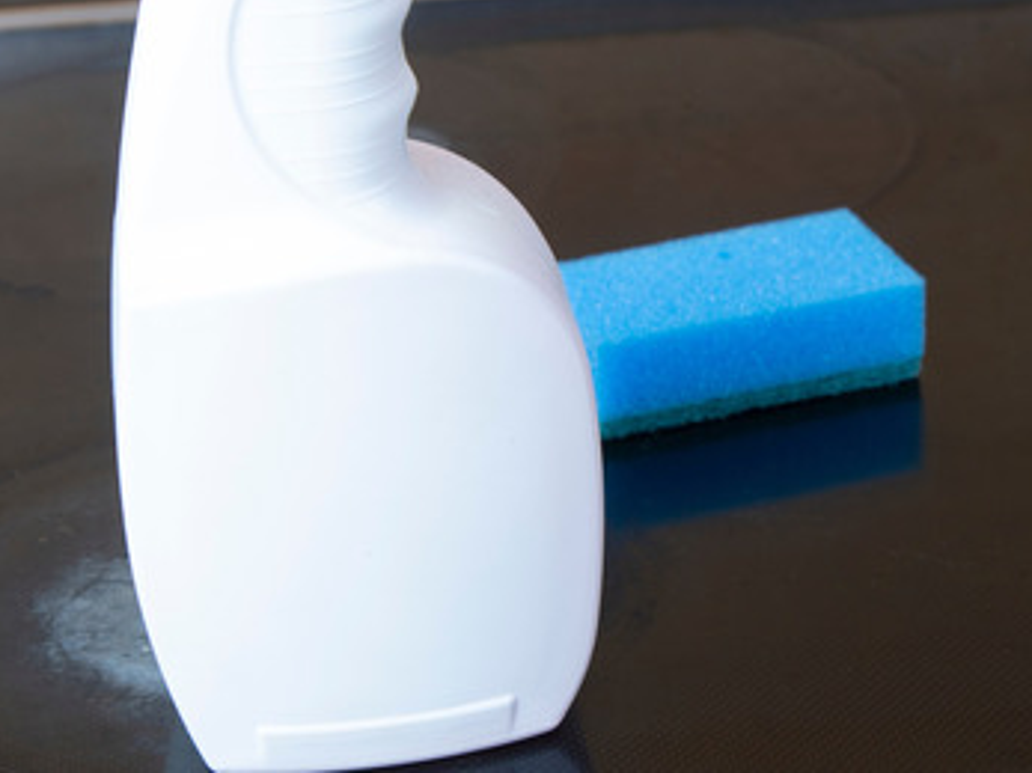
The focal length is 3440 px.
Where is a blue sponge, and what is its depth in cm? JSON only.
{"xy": [745, 319], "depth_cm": 78.1}
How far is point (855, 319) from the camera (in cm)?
79.7
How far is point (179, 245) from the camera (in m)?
0.635
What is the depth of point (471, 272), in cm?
64.5
